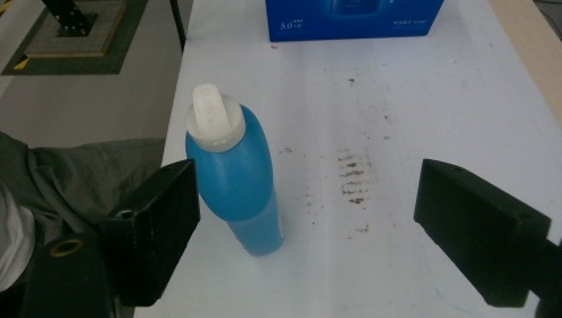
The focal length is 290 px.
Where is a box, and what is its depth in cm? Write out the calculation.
Location: (301, 19)
Edges: (268, 20), (432, 20)
Size in the image = 432 - 268 = 164 px
True size ≈ 23.9 cm
Distance = focal length · true size / size in the image = 290 · 23.9 / 164 = 42.3 cm
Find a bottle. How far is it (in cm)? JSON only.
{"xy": [227, 147], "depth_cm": 16.4}
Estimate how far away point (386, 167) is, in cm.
34.4
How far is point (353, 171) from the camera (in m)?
0.344
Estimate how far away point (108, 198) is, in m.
0.462
